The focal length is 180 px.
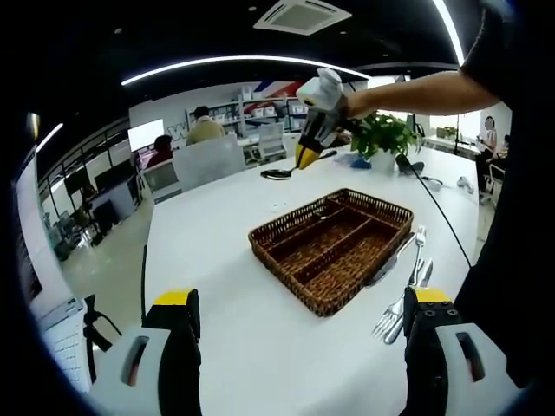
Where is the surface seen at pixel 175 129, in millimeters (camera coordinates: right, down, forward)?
(-3046, -2146, 3596)

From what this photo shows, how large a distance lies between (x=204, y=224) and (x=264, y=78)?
512.0 centimetres

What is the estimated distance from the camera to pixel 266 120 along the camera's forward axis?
449.3 cm

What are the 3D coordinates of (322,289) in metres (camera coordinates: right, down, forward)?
(0.050, 0.136, 0.308)

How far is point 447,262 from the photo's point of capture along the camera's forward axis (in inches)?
11.74

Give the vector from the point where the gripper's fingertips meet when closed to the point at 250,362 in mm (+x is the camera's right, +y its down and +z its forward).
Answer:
(-62, 168, 71)

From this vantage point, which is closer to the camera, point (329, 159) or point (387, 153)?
point (387, 153)

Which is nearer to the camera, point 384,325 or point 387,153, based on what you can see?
point 384,325

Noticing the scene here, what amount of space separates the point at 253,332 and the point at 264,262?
15.7cm

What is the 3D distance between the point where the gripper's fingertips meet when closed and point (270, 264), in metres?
0.229

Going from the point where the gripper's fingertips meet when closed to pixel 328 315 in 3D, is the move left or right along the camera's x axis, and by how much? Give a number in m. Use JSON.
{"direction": "right", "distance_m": 0.057}

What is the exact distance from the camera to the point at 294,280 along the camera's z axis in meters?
0.283

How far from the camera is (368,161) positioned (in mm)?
903

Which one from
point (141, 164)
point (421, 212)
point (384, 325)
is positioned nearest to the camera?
point (384, 325)

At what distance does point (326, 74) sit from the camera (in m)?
0.237

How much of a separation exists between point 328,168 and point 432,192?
0.555 metres

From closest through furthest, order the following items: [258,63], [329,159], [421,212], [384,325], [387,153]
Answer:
[384,325] < [421,212] < [387,153] < [329,159] < [258,63]

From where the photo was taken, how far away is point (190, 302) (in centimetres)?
8.2

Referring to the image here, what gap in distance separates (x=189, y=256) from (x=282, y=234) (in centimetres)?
26.0

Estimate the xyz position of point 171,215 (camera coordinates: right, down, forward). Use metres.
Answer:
(-0.535, 0.009, 0.665)

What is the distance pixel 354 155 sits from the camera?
1.026m

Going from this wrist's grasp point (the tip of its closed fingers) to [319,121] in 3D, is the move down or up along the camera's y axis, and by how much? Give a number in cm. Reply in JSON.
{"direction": "up", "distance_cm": 23.3}

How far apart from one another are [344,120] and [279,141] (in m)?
2.782

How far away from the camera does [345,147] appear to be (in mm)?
1502

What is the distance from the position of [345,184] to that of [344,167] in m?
0.257

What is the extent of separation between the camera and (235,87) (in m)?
3.932

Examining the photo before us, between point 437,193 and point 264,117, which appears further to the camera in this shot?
point 264,117
